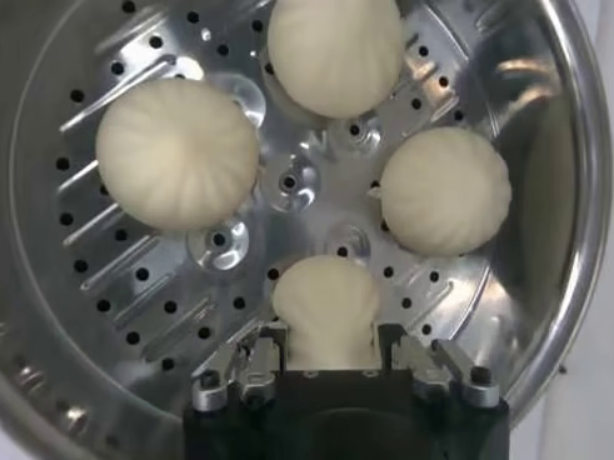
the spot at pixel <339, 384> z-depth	154 mm
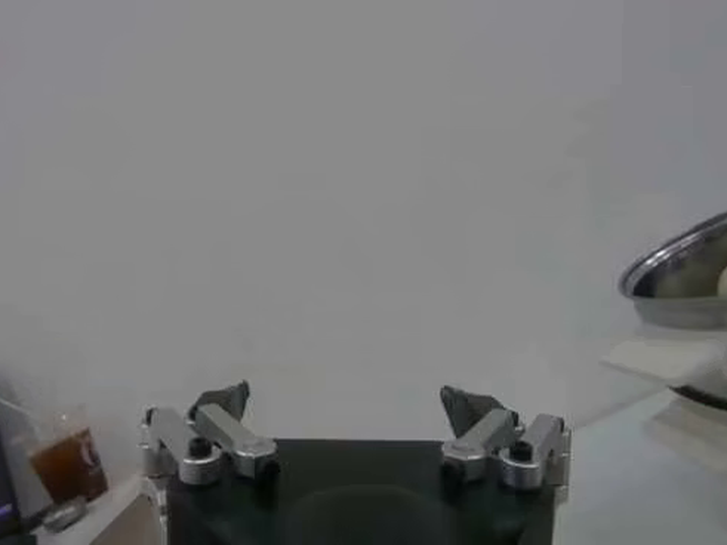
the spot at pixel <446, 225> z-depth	666 mm
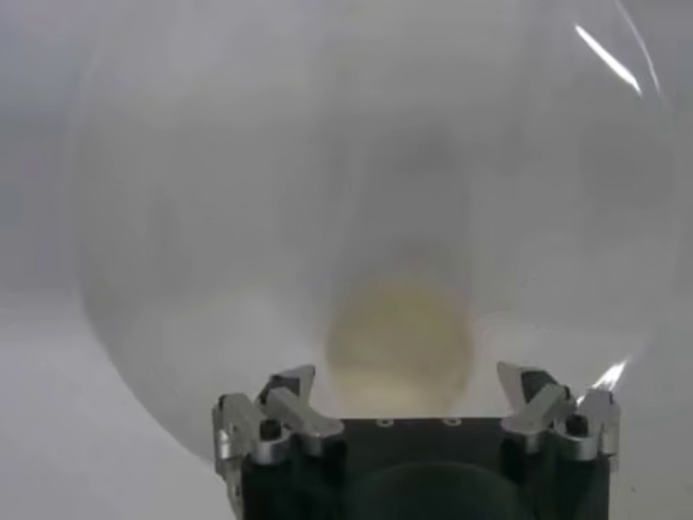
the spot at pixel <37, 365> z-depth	242 mm
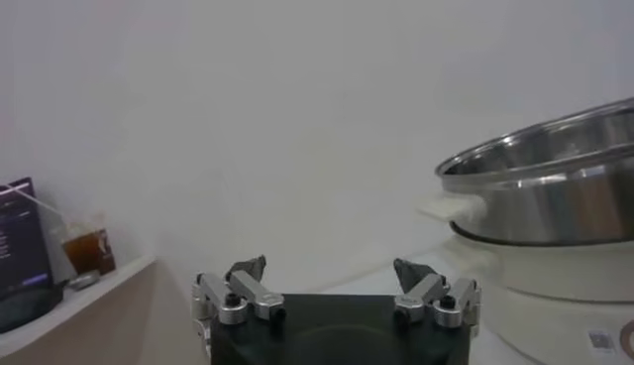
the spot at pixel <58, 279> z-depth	708 mm
